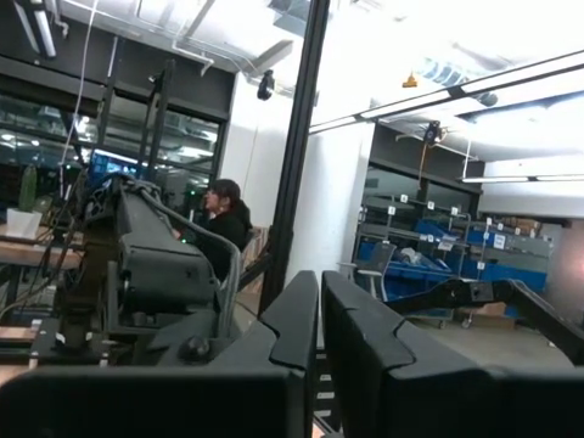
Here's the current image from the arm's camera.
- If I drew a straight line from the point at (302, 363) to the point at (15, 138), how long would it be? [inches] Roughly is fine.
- 170 in.
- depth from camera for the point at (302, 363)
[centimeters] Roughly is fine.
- 6 cm.
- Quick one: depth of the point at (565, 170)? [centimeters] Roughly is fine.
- 424 cm.
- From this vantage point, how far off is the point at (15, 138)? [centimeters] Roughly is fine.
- 348 cm.
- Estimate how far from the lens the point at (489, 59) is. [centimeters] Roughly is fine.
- 300 cm.
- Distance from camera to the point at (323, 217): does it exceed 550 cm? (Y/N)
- N.
